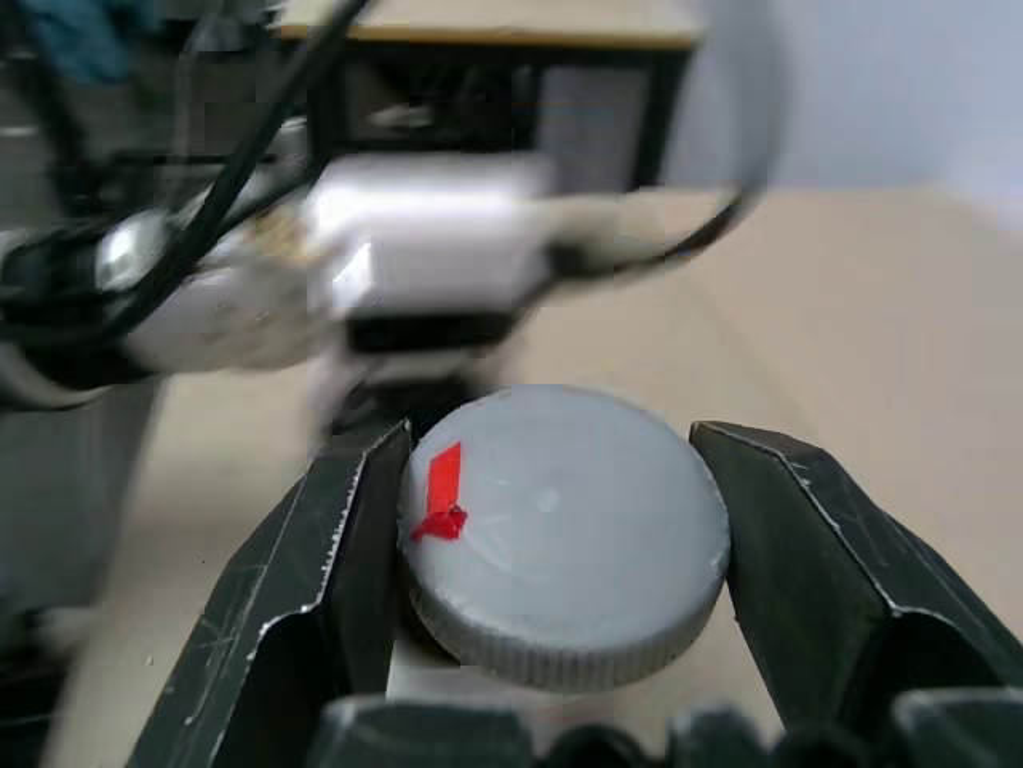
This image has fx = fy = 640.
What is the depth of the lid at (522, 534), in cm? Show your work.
Physical size ~ 4.3 cm
Edges: (398, 523), (728, 553)
Size in pixels = sqrt((728 - 398)**2 + (553 - 523)**2) = 331 px
Depth = focal length * physical size / size in pixels = 640 * 4.3 / 331 = 8.3 cm
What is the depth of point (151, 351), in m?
0.234
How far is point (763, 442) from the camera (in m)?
0.084
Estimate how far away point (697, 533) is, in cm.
8.2
